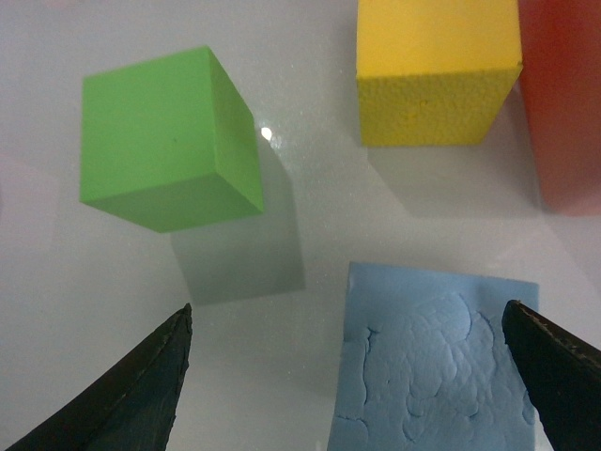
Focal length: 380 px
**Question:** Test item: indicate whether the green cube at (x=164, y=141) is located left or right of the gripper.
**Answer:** left

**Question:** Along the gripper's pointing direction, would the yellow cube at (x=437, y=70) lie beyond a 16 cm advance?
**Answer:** no

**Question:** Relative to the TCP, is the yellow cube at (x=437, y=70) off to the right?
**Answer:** yes

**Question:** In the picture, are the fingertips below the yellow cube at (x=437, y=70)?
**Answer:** yes

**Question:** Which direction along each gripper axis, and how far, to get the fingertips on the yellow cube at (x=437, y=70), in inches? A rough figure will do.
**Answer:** right 2 in, up 2 in and forward 3 in

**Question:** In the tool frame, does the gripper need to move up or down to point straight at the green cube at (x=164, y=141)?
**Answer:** up

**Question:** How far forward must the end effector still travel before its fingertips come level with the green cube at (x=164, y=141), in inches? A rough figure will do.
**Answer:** about 3 in

